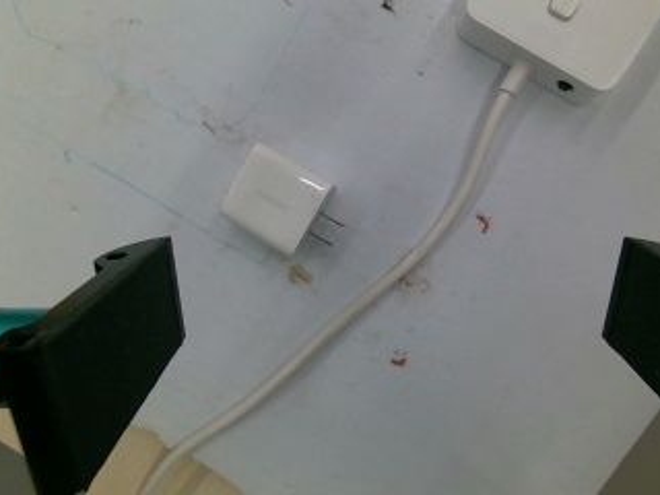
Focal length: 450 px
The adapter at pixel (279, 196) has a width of 4.6 cm.
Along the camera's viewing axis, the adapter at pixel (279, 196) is 24.3 cm out.
